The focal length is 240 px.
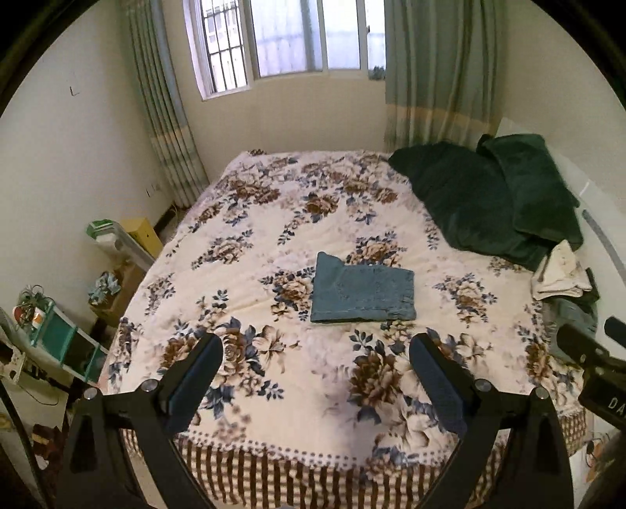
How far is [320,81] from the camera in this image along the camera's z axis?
1.352 m

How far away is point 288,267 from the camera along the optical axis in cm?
83.6

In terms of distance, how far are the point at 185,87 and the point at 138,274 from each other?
1562 millimetres

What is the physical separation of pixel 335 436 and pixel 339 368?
18.4 centimetres

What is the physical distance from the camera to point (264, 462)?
0.420 meters

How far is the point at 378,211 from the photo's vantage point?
3.349 feet

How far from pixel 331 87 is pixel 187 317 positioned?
5.516 ft

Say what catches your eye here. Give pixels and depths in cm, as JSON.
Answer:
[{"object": "blue denim pants", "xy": [363, 290], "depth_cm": 72.1}, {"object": "bed", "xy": [250, 251], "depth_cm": 90.5}]

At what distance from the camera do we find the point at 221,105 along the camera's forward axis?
1.532 meters

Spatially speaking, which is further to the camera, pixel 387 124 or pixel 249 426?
pixel 387 124

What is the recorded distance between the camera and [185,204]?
212.3 centimetres

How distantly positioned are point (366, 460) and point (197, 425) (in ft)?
1.451

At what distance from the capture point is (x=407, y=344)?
61.8 cm

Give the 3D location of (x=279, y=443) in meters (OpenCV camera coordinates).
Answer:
(-0.085, 0.431, 0.460)

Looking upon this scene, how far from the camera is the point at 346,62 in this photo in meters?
1.318

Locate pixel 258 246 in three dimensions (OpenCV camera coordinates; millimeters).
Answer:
(-221, -73, 921)

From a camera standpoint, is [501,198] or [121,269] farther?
[121,269]

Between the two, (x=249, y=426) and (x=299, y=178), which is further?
(x=299, y=178)
